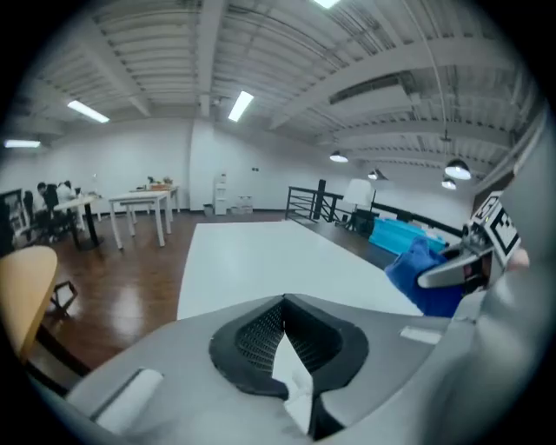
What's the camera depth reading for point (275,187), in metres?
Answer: around 4.34 m
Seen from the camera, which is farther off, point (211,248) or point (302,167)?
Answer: point (302,167)
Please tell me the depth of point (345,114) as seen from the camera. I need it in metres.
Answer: around 2.09 m
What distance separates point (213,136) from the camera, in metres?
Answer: around 2.90 m
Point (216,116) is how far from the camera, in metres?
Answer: around 2.84 m
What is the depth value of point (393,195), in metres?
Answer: around 4.40 m
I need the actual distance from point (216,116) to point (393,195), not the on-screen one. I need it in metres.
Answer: around 6.86 m
